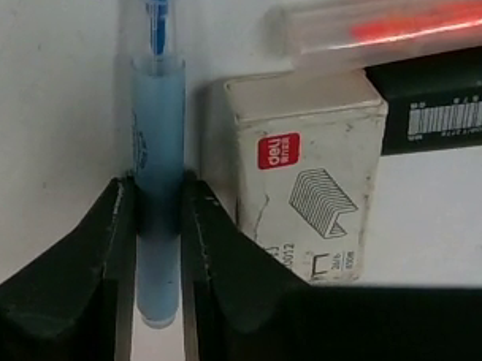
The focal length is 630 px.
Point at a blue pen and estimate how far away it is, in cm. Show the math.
Position in the image: (156, 62)
Edge pixels: (133, 132), (183, 132)
Apparent span = 183 - 133 = 50 px
Actual span ≈ 1.0 cm
Distance = focal length · actual span / apparent span = 630 · 1.0 / 50 = 12.6 cm
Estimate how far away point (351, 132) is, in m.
0.123
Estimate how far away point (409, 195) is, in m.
0.156
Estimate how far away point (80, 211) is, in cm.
15.2
